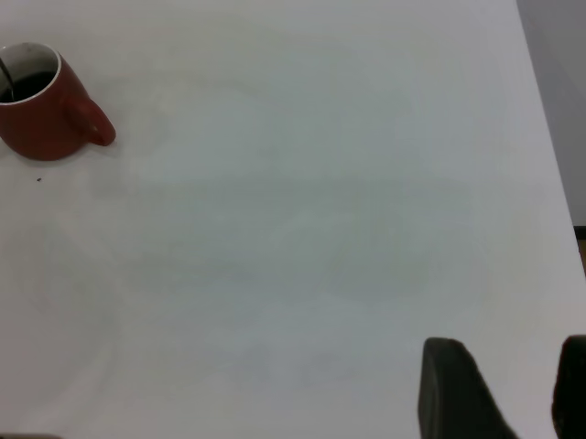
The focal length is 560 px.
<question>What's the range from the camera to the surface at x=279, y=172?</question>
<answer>57.1 cm</answer>
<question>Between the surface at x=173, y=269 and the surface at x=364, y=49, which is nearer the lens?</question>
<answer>the surface at x=173, y=269</answer>
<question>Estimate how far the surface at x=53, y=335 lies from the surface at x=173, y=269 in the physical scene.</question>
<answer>11.6 cm</answer>
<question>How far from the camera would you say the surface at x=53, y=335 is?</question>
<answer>49.0 cm</answer>
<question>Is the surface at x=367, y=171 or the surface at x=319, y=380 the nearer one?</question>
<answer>the surface at x=319, y=380</answer>
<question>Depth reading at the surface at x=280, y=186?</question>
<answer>56.3 cm</answer>
